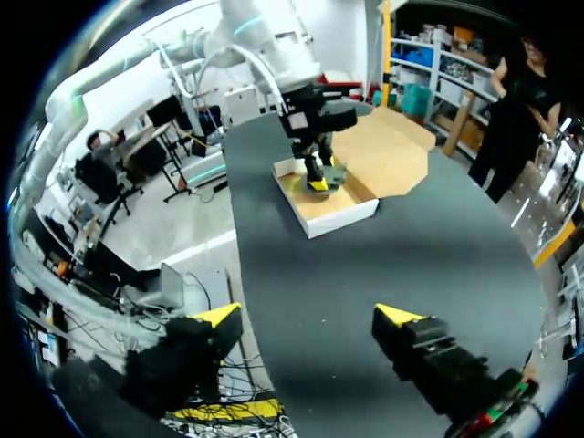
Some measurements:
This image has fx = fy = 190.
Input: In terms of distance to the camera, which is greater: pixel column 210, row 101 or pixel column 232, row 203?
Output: pixel column 210, row 101
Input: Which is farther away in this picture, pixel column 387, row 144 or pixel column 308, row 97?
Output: pixel column 387, row 144
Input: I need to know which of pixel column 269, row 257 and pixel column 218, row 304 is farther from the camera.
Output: pixel column 218, row 304
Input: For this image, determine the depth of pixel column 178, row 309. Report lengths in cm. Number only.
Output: 89.6
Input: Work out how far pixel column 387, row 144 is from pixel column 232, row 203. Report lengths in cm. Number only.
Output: 36.7
